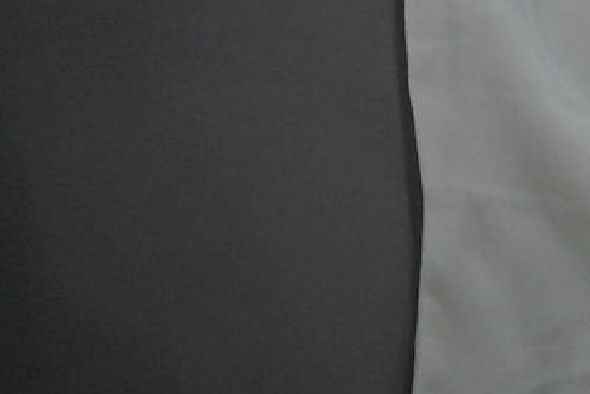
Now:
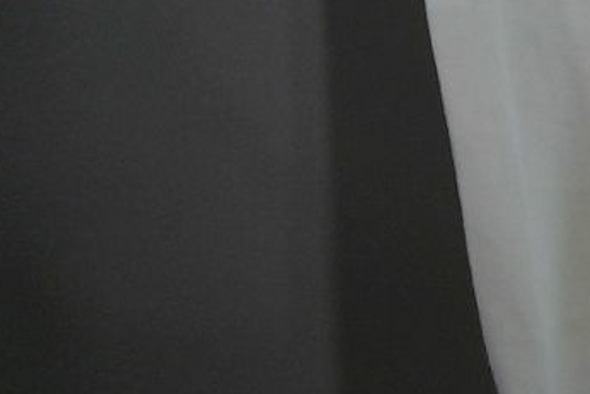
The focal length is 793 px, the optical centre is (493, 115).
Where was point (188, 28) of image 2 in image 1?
[201, 21]
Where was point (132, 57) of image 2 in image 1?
[122, 63]
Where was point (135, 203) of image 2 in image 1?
[126, 273]
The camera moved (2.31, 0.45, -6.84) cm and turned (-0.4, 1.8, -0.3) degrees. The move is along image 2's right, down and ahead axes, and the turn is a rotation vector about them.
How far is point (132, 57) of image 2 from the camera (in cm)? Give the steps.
Match in image 1: (122, 63)
Lens distortion: small
Corrected for the turn = (122, 63) rotated by (0.4, -1.8, 0.3) degrees = (91, 55)
Shift in x = 91 - 132 = -41 px
Pixels from centre = 91 - 493 = -402 px
Depth = (focal length * move right - pixels from centre * move ahead) / shift = (793 * 2.31 - (-402) * (-6.84)) / (-41) = (1831.83 - 2749.68) / (-41) = -917.85 / (-41) = 22.4 cm
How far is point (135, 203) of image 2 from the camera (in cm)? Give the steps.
Match in image 1: (126, 273)
Lens distortion: small
Corrected for the turn = (126, 273) rotated by (0.4, -1.8, 0.3) degrees = (95, 268)
Shift in y = 268 - 203 = 65 px
Pixels from centre = 268 - 115 = 153 px
Depth = (focal length * move down - pixels from centre * move ahead) / shift = (793 * 0.45 - 153 * (-6.84)) / 65 = (356.85 - (-1046.52)) / 65 = 1403.37 / 65 = 21.6 cm
